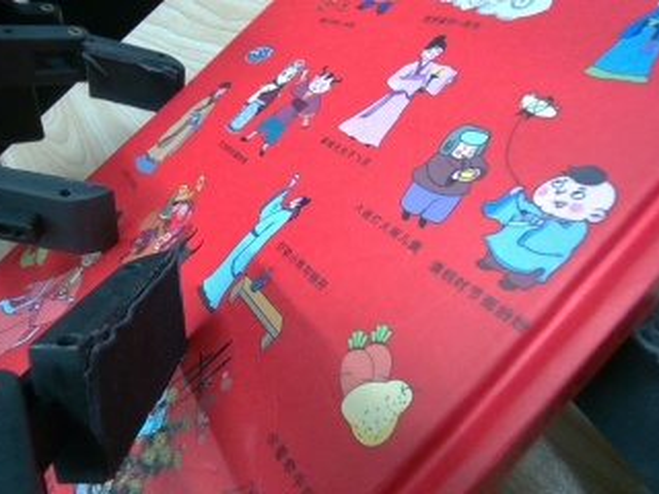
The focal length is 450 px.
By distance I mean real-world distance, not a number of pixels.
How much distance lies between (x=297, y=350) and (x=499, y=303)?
0.116 feet

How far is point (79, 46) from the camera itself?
178mm

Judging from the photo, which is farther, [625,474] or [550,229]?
[625,474]

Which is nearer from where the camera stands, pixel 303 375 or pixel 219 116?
pixel 303 375

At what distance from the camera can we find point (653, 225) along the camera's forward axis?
6.4 cm

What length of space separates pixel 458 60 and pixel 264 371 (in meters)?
0.081

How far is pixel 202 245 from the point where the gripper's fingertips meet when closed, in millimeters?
40

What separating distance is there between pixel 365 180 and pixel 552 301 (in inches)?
1.83

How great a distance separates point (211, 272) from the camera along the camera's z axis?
0.106 m

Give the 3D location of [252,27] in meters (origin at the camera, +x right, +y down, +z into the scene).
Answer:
(-0.033, -0.093, 0.188)

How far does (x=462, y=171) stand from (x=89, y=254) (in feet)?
0.396

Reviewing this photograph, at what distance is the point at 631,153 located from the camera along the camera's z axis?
7.1 centimetres

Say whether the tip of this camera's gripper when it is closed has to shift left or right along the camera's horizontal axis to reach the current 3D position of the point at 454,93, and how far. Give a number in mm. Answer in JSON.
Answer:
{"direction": "right", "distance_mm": 21}

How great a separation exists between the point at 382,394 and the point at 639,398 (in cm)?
3.6

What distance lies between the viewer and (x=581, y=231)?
0.223ft

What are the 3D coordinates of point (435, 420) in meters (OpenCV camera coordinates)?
(0.015, 0.025, 0.064)

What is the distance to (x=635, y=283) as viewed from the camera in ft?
0.205

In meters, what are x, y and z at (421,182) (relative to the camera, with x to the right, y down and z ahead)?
(0.018, -0.013, 0.089)

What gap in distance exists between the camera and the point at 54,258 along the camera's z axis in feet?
0.511

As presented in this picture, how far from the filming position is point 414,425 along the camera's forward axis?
65 millimetres

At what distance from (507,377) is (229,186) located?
0.295 feet

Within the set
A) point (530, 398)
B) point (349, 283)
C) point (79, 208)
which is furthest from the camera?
point (79, 208)

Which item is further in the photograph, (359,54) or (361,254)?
(359,54)

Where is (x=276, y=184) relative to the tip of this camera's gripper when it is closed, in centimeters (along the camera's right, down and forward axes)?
(-2.0, -2.2, 0.0)

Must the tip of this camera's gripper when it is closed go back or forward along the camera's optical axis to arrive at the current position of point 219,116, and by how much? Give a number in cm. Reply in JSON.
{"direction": "forward", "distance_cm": 4.7}

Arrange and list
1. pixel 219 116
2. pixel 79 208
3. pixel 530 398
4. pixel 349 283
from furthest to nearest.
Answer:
pixel 219 116 → pixel 79 208 → pixel 349 283 → pixel 530 398

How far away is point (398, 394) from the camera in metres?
0.068
